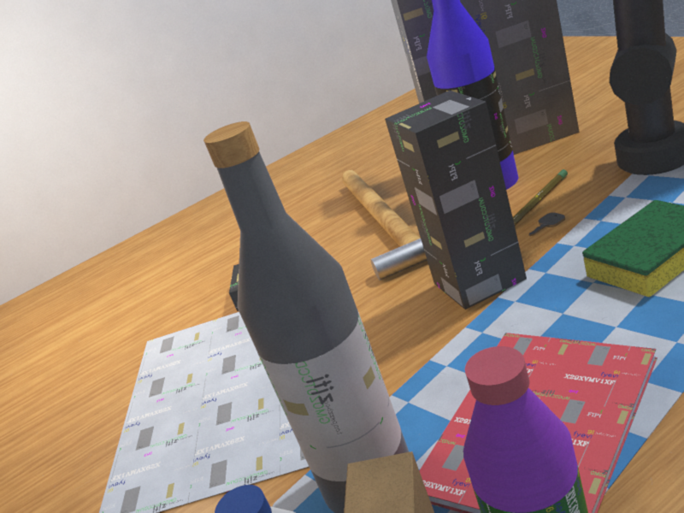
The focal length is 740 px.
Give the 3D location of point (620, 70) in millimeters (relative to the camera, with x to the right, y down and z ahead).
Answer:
(309, -206, 820)

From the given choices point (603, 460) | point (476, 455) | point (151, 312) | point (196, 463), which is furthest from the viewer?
point (151, 312)

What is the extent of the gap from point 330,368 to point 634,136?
561 millimetres

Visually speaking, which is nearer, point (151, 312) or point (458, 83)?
point (458, 83)

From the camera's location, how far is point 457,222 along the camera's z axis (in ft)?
2.317

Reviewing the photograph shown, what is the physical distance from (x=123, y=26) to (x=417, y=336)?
72.7 cm

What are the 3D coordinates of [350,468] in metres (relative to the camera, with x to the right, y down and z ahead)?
(0.006, 0.138, 0.480)

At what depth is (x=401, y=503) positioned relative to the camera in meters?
0.442

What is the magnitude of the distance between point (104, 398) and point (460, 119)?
1.601 ft

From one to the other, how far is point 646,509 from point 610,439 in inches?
2.25

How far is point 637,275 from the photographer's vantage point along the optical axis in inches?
26.33

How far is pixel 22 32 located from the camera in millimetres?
1074

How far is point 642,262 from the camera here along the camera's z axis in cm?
67.1

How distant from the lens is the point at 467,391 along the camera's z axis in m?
0.640

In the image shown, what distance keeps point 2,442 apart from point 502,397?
644 millimetres

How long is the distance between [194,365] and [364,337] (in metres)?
0.356

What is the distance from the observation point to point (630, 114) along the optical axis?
2.820ft

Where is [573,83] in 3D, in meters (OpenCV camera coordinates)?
(0.379, -0.284, 1.210)

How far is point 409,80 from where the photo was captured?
1.449 meters

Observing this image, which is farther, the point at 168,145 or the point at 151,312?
the point at 168,145

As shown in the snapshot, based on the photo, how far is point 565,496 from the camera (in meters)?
0.380

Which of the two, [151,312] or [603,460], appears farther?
[151,312]

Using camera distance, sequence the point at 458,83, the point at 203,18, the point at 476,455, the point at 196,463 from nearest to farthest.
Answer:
the point at 476,455 < the point at 196,463 < the point at 458,83 < the point at 203,18
